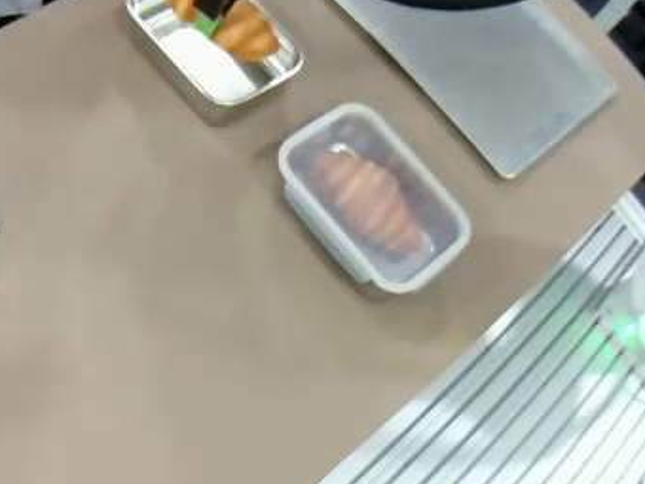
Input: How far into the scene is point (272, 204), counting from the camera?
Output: 710 millimetres
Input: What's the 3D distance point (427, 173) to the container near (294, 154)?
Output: 140 millimetres
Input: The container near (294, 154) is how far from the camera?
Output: 684 millimetres
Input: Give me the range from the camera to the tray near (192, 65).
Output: 749 millimetres
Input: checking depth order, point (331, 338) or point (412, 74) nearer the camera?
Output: point (331, 338)
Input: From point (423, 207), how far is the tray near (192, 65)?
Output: 298 millimetres
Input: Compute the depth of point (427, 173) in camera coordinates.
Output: 712 millimetres
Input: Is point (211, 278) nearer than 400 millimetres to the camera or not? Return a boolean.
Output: false
